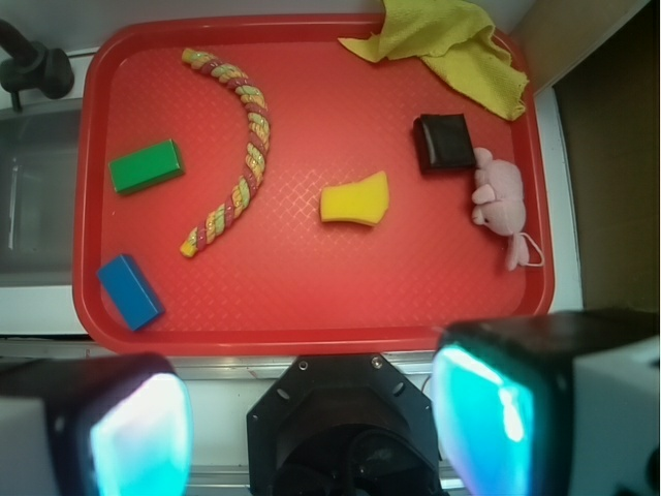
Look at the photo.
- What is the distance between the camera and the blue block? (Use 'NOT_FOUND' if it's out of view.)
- ~285 mm.
